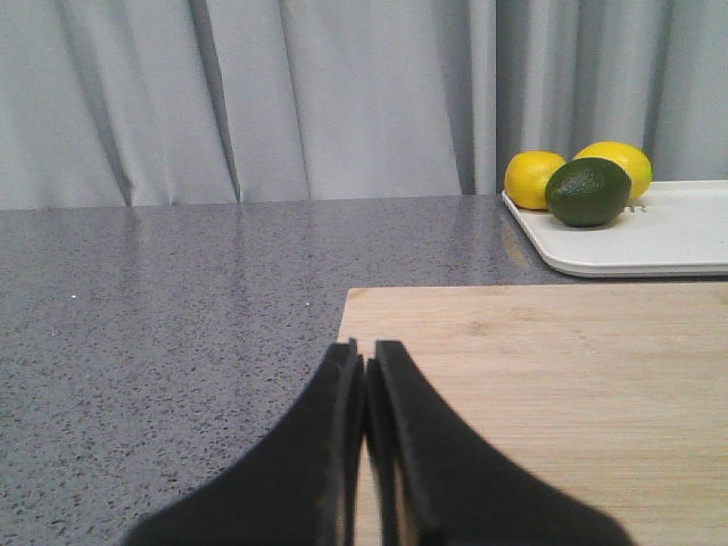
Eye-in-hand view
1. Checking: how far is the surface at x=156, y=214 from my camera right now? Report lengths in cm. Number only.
67.2
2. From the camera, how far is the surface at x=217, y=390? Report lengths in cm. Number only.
30.4
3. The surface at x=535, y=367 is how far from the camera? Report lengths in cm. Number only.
28.8
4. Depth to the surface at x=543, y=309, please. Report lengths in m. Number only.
0.347
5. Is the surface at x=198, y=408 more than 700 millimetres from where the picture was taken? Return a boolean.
false
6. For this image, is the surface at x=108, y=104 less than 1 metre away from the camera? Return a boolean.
true
